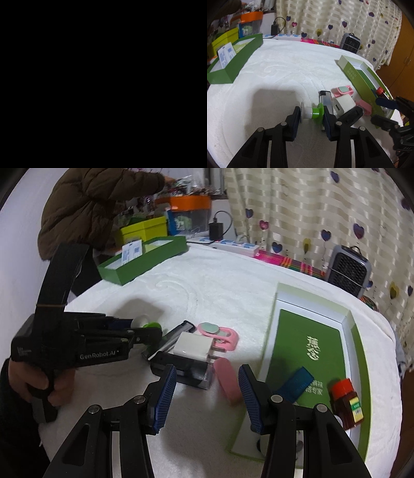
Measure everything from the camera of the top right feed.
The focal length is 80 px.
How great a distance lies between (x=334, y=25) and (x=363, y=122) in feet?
2.206

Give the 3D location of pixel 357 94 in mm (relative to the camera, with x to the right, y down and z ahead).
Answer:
(123, 17, 184)

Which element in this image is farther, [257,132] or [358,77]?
[358,77]

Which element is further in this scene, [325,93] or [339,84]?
[339,84]

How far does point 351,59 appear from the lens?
0.832 feet

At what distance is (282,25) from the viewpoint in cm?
46.0

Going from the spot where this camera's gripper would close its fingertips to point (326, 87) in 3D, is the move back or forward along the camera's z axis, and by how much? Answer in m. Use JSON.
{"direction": "forward", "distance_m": 0.042}

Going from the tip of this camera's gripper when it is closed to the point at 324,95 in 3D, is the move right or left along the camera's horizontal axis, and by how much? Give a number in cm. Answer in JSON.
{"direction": "right", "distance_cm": 2.7}

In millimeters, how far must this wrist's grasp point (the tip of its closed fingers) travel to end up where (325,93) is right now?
43

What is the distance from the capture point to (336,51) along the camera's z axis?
339 millimetres

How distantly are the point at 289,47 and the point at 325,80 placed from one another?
0.626 ft

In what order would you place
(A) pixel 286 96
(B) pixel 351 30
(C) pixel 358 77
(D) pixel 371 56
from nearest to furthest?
(A) pixel 286 96 < (C) pixel 358 77 < (B) pixel 351 30 < (D) pixel 371 56

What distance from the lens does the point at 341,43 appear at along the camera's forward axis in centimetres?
37.3

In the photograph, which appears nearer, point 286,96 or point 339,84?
point 286,96

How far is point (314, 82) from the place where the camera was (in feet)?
0.568

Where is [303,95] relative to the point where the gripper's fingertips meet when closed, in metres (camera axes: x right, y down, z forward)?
(-0.012, -0.020, 0.015)

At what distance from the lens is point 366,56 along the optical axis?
2.527 feet

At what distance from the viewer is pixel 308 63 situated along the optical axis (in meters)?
0.219

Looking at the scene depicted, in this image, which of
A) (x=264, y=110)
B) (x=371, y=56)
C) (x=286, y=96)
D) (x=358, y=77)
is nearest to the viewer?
(x=264, y=110)

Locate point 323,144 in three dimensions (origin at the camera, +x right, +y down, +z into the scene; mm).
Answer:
(19, 83, 95)

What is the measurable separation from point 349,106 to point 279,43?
328 mm

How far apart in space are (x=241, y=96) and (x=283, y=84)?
0.089m

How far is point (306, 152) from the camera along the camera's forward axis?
0.083 m

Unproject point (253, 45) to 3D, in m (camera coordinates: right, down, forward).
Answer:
(-0.185, -0.138, 0.186)

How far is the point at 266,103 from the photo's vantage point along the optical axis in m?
0.116

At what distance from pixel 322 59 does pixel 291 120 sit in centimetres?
22.2

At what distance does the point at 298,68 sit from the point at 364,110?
0.598 feet
